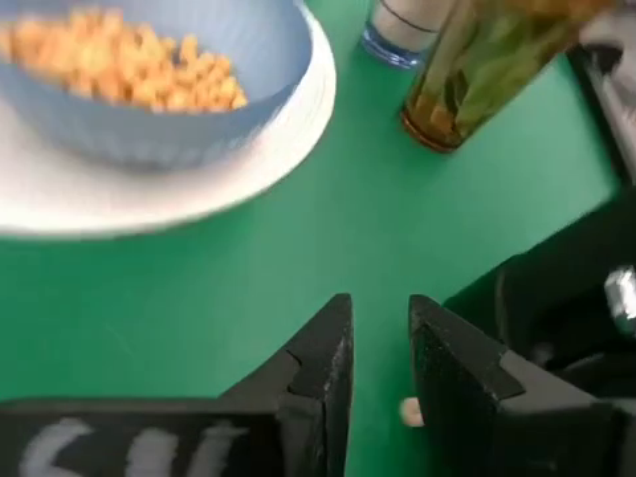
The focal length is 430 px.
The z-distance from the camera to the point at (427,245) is 288 mm.
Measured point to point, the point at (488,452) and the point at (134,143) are 186 mm apart.
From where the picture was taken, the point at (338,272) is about 252 mm away.
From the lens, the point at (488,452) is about 63 mm away.
